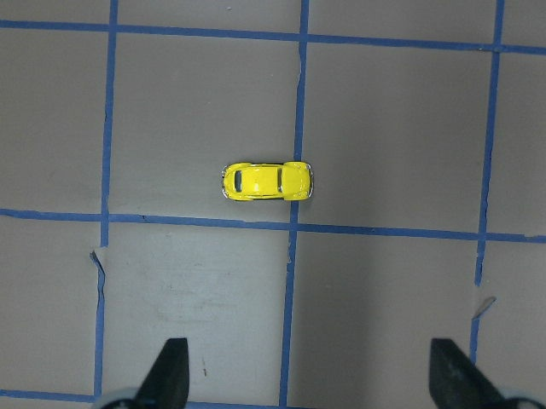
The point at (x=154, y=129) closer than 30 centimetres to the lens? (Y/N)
N
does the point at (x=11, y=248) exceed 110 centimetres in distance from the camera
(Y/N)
N
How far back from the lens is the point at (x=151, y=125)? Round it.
Estimated at 50 centimetres.
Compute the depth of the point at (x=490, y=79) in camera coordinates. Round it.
The point at (x=490, y=79) sits about 50 centimetres away.
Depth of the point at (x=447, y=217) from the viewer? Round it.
About 50 centimetres.
